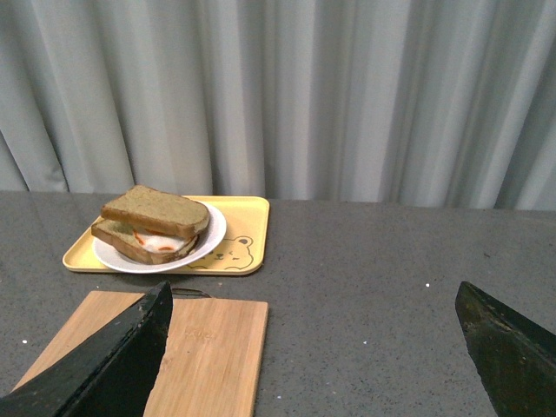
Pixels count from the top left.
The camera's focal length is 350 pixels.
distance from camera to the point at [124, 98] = 25.4 in
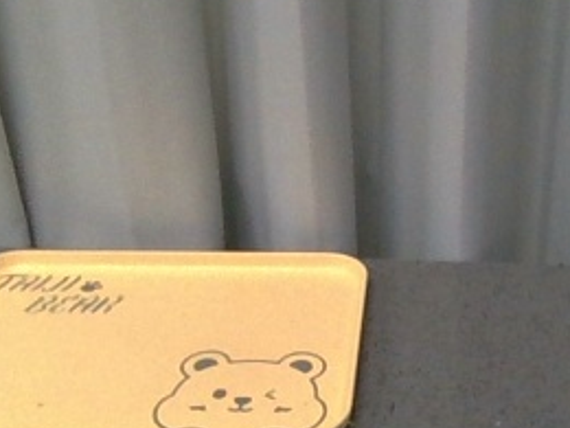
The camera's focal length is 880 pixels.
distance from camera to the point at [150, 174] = 28.0 in
